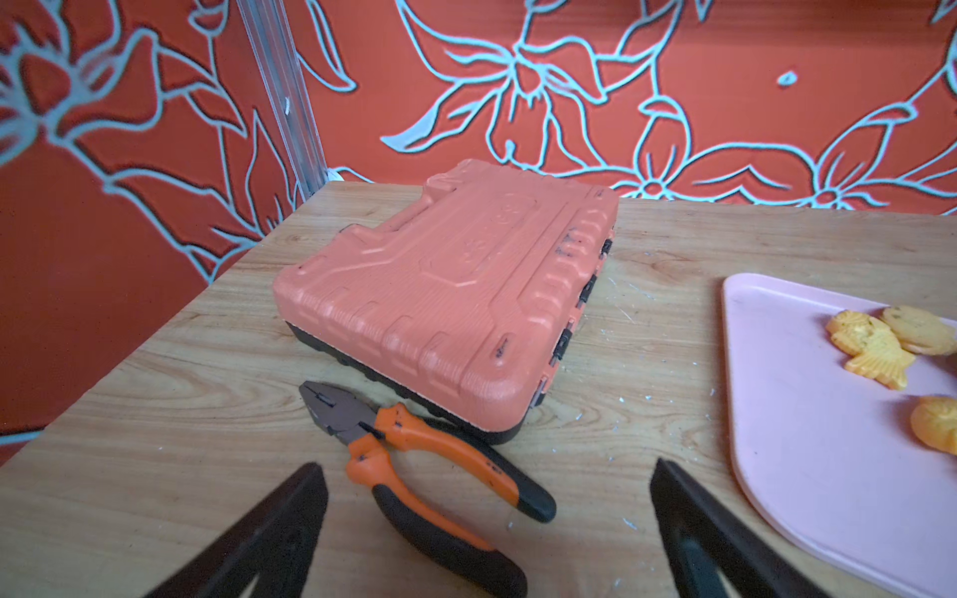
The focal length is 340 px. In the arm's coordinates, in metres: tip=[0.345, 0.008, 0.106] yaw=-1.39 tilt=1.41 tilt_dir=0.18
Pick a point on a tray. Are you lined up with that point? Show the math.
Tray: at (803, 413)
Going straight down, the gripper lands at: (484, 577)
Gap right in the image: about 0.204 m
Gap up in the image: about 0.080 m
Image right, in the arm's axes = (cos(yaw), sin(yaw)) = (cos(-1.39), sin(-1.39)) = (0.180, -0.984)
Image up, in the arm's axes = (-sin(yaw), cos(yaw)) = (0.984, 0.180)
Move = gap right * image right + gap up * image up = 0.204 * (0.180, -0.984) + 0.080 * (0.984, 0.180) = (0.115, -0.186) m
Goal = tip + move = (0.345, 0.008) + (0.115, -0.186) = (0.460, -0.178) m
Distance to move = sqrt(0.115^2 + (-0.186)^2) = 0.219 m
Lined up (within 0.02 m)? 0.219 >= 0.02, so no
